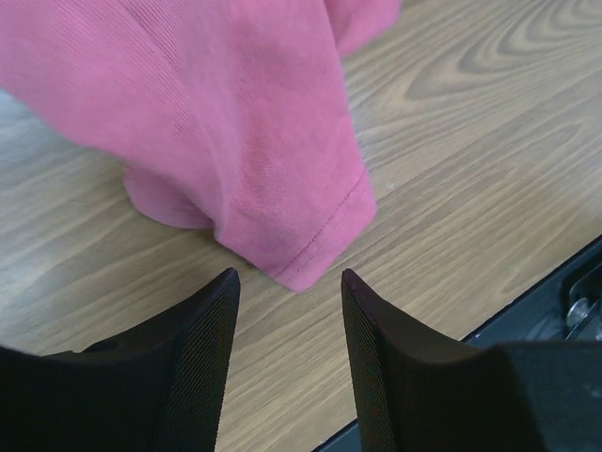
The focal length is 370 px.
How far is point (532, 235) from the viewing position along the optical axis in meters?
0.268

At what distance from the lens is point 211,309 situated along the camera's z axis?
104mm

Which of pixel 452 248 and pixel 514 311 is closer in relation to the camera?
pixel 452 248

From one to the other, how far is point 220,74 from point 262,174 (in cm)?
4.2

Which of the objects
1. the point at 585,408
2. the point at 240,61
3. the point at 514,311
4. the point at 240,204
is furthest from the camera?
the point at 514,311

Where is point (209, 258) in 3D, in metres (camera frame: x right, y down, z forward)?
(-0.041, 0.012, 0.161)

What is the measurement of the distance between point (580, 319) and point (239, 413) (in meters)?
0.319

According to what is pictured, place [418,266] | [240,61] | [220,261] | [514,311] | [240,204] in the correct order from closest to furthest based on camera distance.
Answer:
1. [240,61]
2. [240,204]
3. [220,261]
4. [418,266]
5. [514,311]

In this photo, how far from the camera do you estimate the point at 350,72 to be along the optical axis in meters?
0.162

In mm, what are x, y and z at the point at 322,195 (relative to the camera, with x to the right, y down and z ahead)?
(8, -15, 158)

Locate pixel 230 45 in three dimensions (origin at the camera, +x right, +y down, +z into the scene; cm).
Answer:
(-2.2, -5.7, 11.2)

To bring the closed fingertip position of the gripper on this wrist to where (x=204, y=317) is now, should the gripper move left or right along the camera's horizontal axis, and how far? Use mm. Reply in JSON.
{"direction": "left", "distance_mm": 20}

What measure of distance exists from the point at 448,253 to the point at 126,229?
0.184 m

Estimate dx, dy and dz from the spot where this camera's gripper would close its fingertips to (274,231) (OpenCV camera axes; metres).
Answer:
(-0.006, -0.018, 0.003)

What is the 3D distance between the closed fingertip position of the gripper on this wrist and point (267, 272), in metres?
0.024

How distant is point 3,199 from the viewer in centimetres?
12.2

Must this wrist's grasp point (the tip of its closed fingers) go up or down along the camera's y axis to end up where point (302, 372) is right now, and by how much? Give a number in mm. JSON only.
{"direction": "down", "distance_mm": 62}

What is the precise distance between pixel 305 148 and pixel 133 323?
10.3 centimetres

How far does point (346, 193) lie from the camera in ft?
0.540

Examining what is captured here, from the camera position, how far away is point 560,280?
0.306 m

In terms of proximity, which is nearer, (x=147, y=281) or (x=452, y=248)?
(x=147, y=281)

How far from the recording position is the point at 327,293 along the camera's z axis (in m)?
0.199

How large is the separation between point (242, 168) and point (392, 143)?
0.286 ft

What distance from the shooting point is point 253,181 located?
0.139 meters

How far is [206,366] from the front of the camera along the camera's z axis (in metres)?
0.099

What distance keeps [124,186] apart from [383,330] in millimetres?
107

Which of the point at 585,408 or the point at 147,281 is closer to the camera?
the point at 585,408
